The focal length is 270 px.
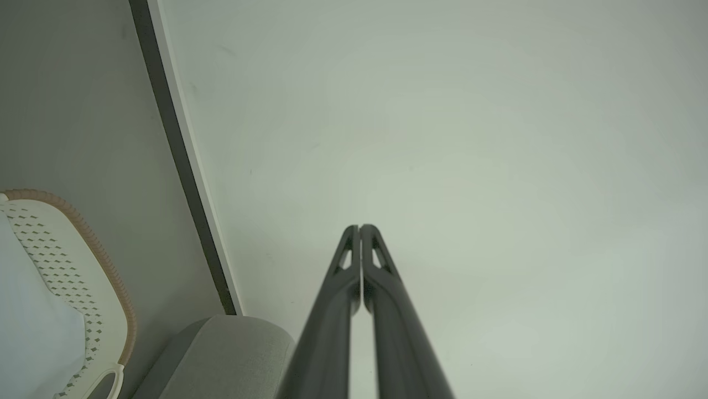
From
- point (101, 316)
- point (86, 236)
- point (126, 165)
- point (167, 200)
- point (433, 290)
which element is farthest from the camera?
point (433, 290)

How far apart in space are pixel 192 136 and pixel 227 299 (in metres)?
0.564

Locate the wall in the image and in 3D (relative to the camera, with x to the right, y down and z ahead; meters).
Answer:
(362, 177), at (0.020, -0.086, 0.697)

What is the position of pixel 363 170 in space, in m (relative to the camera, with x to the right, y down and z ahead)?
(0.023, -0.102, 0.688)

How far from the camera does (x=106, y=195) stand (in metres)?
0.511

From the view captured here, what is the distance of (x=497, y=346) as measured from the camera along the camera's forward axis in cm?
100.5

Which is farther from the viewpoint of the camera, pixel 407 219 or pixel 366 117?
pixel 407 219

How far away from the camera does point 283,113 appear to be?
62.7cm

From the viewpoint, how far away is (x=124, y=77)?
535mm

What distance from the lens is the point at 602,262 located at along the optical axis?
0.788m

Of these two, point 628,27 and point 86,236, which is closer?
point 86,236

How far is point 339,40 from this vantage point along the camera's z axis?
1.808 ft

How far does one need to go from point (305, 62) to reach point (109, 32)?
38.1 cm

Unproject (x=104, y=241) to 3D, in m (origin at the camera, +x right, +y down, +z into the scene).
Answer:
(-0.489, 0.060, 0.508)

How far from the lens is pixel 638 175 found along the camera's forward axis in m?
0.649

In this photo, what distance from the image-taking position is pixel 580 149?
2.070ft

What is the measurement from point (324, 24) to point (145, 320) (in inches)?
30.29

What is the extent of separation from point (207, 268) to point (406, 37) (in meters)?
0.849
